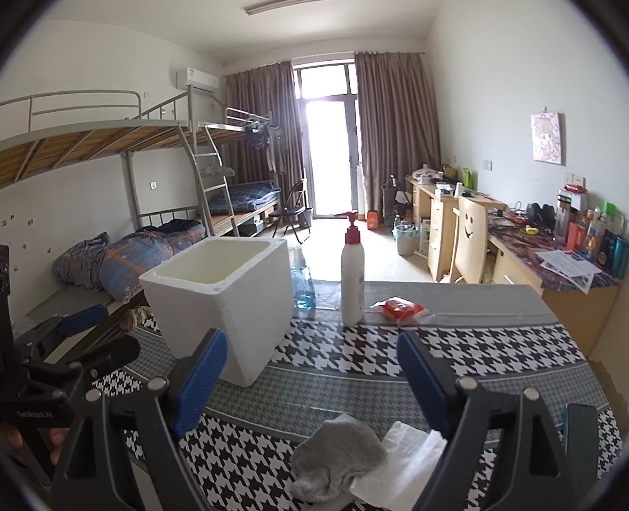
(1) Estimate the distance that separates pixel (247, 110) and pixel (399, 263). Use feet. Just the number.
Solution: 10.8
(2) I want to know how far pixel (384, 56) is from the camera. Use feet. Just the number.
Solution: 9.0
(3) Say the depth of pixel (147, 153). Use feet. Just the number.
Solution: 7.2
